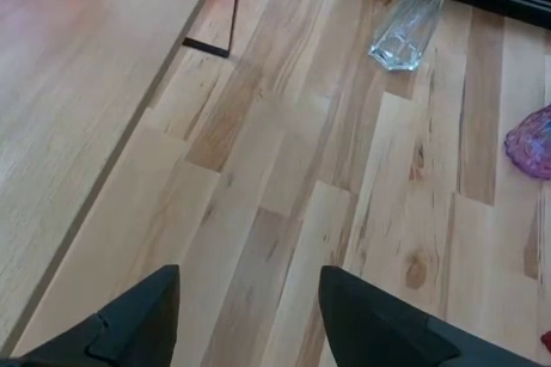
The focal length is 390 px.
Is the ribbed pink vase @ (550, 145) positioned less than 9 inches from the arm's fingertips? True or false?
false
